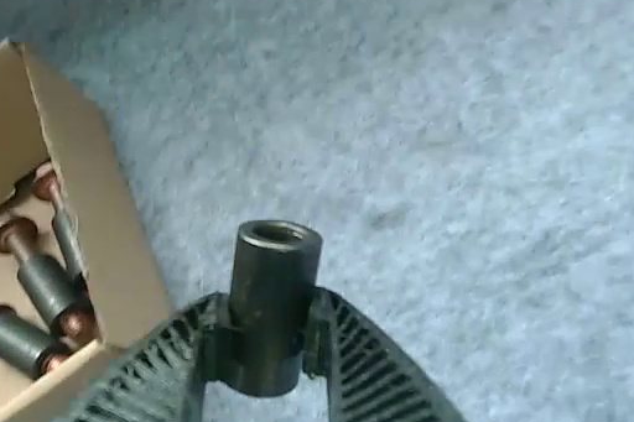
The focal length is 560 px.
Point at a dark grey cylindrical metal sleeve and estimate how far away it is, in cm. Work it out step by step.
Pixel: (271, 287)
Edges: (227, 303), (307, 313)
Size in pixels = √((307 − 227)² + (313 − 303)²) = 81 px
Real size ≈ 1.7 cm
Distance from the camera = focal length × real size / size in pixels = 560 × 1.7 / 81 = 11.8 cm
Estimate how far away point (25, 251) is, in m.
0.245
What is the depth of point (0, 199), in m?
0.276
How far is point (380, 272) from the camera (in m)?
0.195
